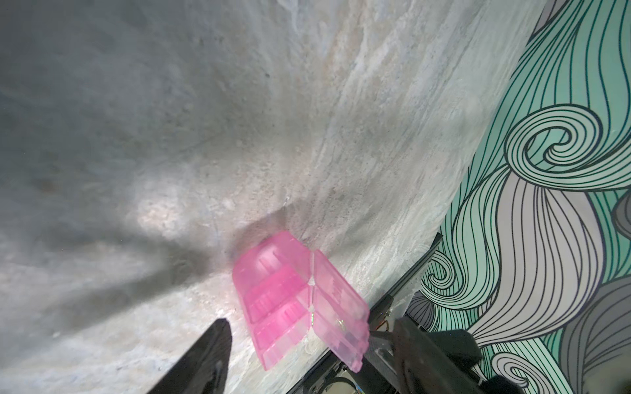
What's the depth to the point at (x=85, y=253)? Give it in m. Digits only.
0.072
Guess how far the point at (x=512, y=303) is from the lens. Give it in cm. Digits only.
45.2
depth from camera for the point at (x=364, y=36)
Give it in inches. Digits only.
4.2
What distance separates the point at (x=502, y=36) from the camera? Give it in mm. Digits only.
221
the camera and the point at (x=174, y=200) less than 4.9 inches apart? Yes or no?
yes
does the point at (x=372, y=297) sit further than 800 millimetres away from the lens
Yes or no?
no
